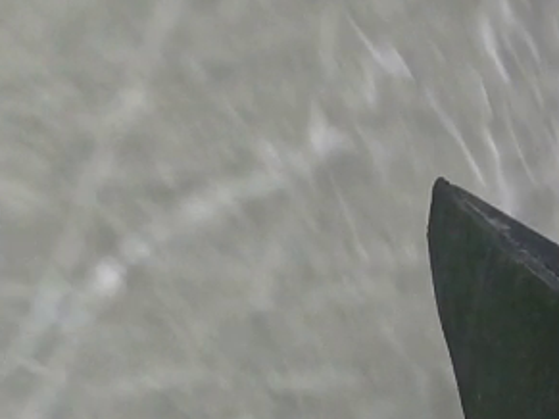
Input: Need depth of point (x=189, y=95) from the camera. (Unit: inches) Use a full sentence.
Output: From the look of it, point (x=189, y=95) is 17.7 in from the camera.
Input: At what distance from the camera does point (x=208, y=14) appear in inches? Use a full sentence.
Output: The distance from the camera to point (x=208, y=14) is 19.0 in.
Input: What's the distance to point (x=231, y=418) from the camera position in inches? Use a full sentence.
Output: The estimated depth of point (x=231, y=418) from the camera is 13.8 in.
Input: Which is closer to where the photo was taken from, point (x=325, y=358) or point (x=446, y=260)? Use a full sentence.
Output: Of point (x=446, y=260) and point (x=325, y=358), the one nearer the lens is point (x=446, y=260).
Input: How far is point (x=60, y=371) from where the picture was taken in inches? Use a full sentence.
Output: The photo places point (x=60, y=371) at a depth of 14.4 in.
